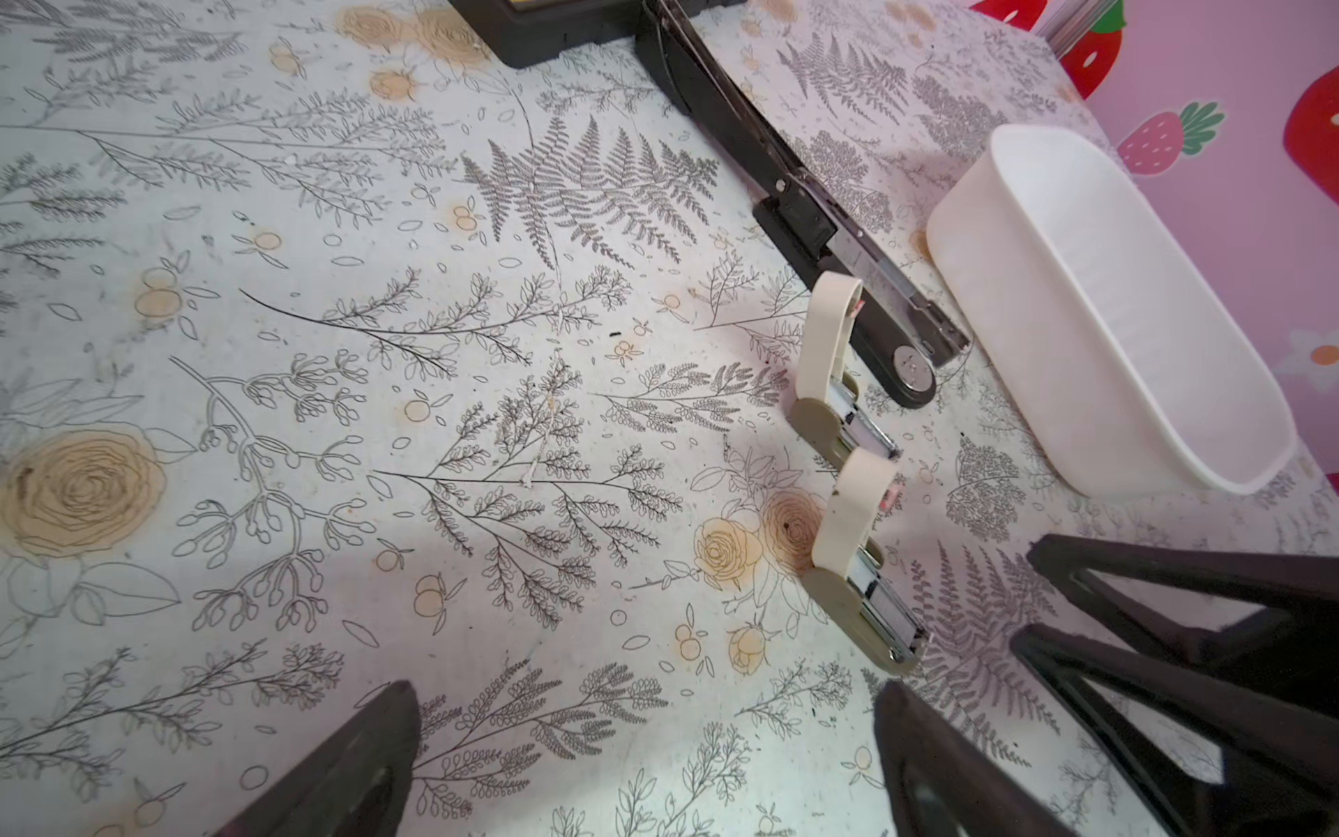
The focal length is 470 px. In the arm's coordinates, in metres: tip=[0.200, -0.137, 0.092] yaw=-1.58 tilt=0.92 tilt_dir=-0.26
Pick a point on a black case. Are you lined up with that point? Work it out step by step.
Black case: pixel (527, 33)
Spot straight below the gripper: (568, 688)
Gap right in the picture ~ -0.047 m
Gap up in the picture ~ 0.304 m
Picture right, in the arm's axes = (cos(yaw), sin(yaw)) = (cos(-1.58), sin(-1.58)) = (-0.009, -1.000)
Picture up, in the arm's axes = (-sin(yaw), cos(yaw)) = (1.000, -0.009)
Move = gap right * picture right + gap up * picture up = -0.047 * (-0.009, -1.000) + 0.304 * (1.000, -0.009) = (0.304, 0.044) m
Target = tip + move = (0.200, -0.137) + (0.304, 0.044) = (0.504, -0.093) m
Distance to move = sqrt(0.304**2 + 0.044**2) = 0.307 m
Lined up (within 0.02 m)? 0.307 >= 0.02, so no
